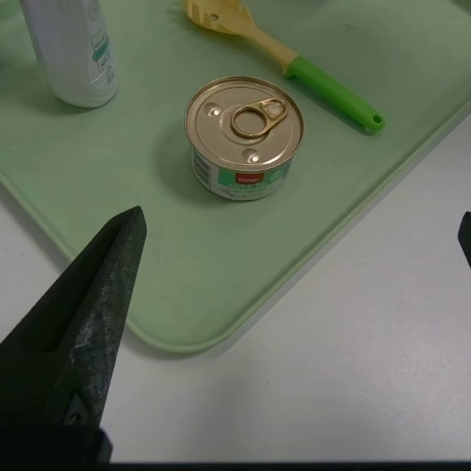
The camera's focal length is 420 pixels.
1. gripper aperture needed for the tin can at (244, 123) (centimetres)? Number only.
6
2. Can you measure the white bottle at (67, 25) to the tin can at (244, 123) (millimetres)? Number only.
102
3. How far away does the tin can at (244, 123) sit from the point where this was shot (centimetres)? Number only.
23
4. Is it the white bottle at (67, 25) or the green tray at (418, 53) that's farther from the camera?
green tray
